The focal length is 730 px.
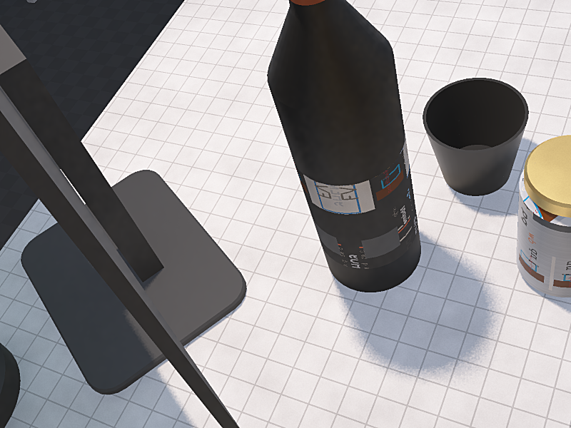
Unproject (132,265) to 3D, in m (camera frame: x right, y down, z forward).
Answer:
(-0.143, 0.048, 0.686)

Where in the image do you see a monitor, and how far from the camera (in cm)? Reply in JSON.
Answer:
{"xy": [72, 284], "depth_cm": 72.7}

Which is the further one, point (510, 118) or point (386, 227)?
point (510, 118)

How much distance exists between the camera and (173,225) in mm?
742

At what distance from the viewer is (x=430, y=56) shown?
32.23 inches

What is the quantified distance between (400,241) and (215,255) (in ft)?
0.626

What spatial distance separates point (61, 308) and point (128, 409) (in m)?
0.133

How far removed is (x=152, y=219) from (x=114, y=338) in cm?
13.5

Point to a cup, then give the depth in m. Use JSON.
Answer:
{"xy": [475, 128], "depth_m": 0.711}

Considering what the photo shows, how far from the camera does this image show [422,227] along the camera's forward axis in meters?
0.685

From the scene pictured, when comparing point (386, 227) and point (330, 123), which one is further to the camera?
point (386, 227)

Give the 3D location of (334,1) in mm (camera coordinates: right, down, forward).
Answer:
(30, -130, 449)

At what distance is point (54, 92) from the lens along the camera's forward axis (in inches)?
95.99

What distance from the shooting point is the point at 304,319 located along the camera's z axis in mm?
656

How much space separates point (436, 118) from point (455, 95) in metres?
0.027

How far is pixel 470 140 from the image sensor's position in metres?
0.721

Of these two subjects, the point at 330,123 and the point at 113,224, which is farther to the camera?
the point at 113,224

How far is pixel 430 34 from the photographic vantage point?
840 mm

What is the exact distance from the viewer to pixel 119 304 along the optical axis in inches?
27.53
